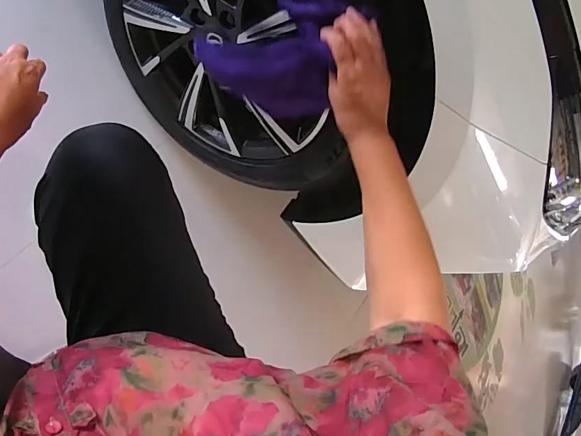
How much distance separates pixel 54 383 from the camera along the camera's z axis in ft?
0.902

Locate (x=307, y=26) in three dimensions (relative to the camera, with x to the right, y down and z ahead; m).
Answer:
(0.027, -0.244, 0.513)

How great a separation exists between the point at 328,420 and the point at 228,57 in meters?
0.503

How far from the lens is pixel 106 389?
0.274 m

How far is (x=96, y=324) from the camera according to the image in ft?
1.418

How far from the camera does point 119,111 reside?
0.982m

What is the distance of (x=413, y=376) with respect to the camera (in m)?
0.320

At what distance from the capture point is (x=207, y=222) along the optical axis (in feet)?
3.516

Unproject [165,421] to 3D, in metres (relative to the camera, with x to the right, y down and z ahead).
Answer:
(-0.075, 0.131, 0.242)

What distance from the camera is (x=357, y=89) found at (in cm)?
48.9

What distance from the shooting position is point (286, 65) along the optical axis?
1.827 ft

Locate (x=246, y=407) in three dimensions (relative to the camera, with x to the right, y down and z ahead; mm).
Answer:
(-25, 121, 252)

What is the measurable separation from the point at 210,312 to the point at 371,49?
37.5 cm

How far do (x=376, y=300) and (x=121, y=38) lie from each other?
28.00 inches

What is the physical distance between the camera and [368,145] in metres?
0.509
